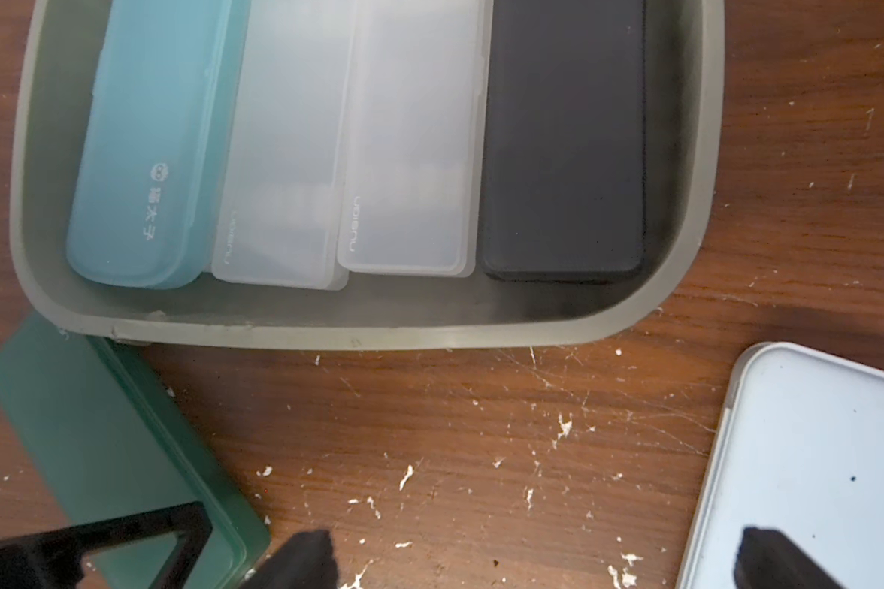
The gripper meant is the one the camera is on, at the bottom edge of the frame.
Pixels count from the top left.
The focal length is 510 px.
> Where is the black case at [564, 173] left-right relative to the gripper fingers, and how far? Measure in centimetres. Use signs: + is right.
2.3
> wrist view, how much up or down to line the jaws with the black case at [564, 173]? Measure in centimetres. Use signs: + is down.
-2.5
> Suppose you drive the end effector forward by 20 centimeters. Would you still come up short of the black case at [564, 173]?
no
